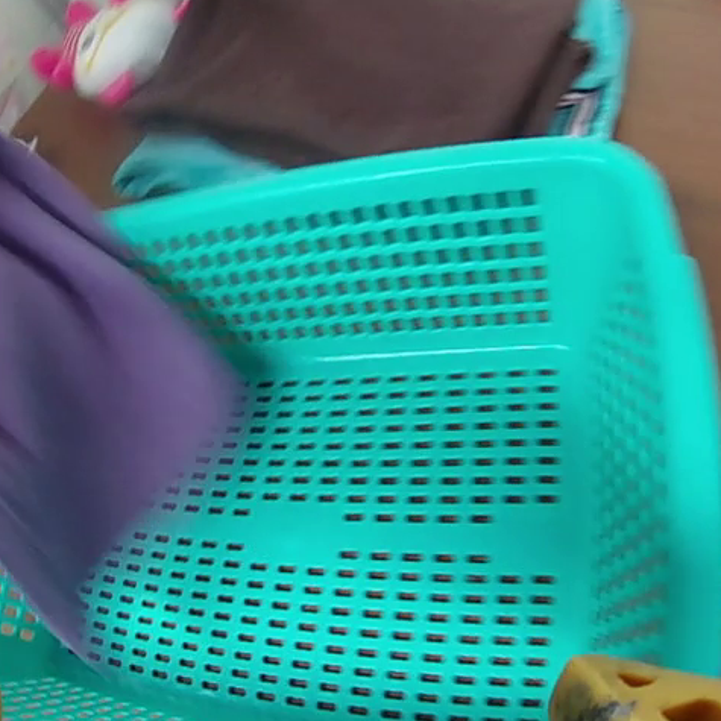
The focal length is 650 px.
The lateral correction needed for the basket seen at (668, 442) is to the right.
Along the gripper's pointing direction, the basket seen at (668, 442) lies ahead of the fingertips by 7.9 cm.
